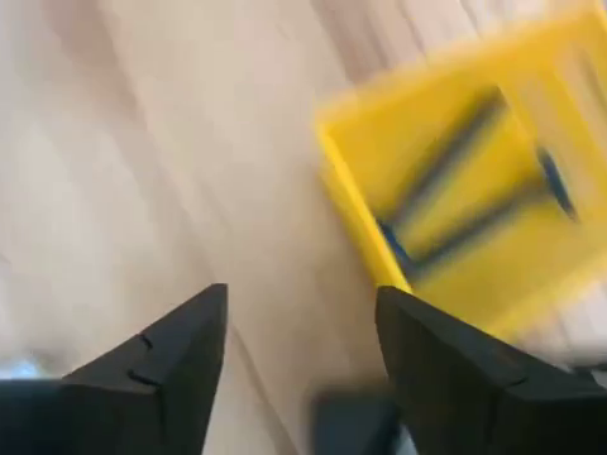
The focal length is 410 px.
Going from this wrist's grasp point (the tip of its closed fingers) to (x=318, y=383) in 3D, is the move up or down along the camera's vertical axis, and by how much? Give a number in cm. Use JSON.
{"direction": "down", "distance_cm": 5.9}

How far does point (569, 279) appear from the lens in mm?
185

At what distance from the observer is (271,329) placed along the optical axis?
0.204m

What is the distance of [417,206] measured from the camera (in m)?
0.221

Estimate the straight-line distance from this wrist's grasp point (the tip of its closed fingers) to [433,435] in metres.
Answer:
0.043

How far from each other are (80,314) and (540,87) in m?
0.265

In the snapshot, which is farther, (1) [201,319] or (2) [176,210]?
(2) [176,210]

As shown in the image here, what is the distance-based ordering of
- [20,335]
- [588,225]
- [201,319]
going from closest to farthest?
[201,319], [20,335], [588,225]

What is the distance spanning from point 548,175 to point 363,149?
0.106 m

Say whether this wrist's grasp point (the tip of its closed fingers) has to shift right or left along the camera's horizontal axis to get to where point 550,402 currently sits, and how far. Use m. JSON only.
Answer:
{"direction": "right", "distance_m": 0.028}

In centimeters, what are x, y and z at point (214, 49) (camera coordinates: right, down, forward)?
(-4.7, -9.4, 21.3)

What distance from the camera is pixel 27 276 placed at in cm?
18.0

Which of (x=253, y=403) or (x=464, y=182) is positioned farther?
(x=464, y=182)

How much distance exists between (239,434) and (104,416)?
17.2 centimetres

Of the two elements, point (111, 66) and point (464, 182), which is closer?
point (111, 66)

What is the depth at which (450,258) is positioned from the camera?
0.727 ft

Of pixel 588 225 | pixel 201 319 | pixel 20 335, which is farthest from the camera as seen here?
pixel 588 225

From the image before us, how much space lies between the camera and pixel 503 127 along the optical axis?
24.1 cm

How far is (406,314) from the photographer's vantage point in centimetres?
8.8

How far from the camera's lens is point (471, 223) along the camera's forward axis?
0.229 metres

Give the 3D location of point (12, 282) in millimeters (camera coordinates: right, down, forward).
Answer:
(-135, 26, 178)

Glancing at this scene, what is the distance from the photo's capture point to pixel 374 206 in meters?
0.217

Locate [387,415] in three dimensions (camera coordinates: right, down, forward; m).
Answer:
(0.037, 0.083, 0.183)

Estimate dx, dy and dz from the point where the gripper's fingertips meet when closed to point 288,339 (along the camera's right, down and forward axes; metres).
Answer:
(-0.009, 0.037, 0.096)

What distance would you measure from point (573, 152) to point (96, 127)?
250 millimetres

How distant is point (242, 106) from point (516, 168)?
15.7 cm

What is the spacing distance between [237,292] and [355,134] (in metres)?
0.100
